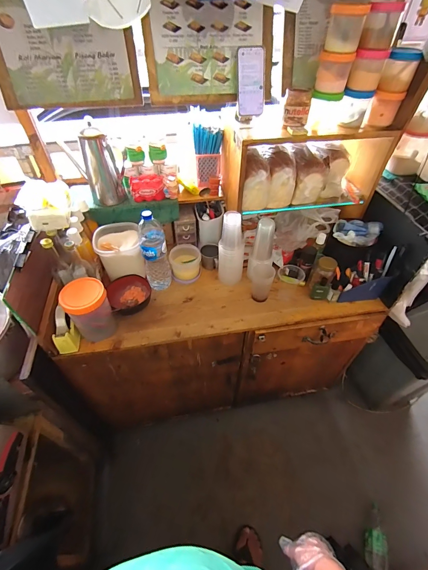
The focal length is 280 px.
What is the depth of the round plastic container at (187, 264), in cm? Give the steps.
Edge pixels: (184, 244), (184, 283)
Real size parallel to the image plane ~ 15.4 cm
Size in the image = 283 - 244 = 39 px
Distance from the camera = focal length * real size / size in the image = 280 * 15.4 / 39 = 110.6 cm
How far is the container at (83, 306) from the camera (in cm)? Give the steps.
Edge pixels: (71, 281), (112, 335)
Real size parallel to the image plane ~ 21.3 cm
Size in the image = sqrt((112 - 71)**2 + (335 - 281)**2) = 68 px
Distance from the camera = focal length * real size / size in the image = 280 * 21.3 / 68 = 87.7 cm
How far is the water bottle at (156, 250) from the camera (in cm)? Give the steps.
Edge pixels: (147, 210), (161, 290)
Real size parallel to the image plane ~ 28.4 cm
Size in the image = sqrt((161 - 147)**2 + (290 - 210)**2) = 81 px
Distance from the camera = focal length * real size / size in the image = 280 * 28.4 / 81 = 98.2 cm
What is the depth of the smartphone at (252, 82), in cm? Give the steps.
Edge pixels: (250, 46), (250, 117)
Real size parallel to the image plane ~ 20.3 cm
Size in the image = 117 - 46 = 71 px
Distance from the camera = focal length * real size / size in the image = 280 * 20.3 / 71 = 80.1 cm
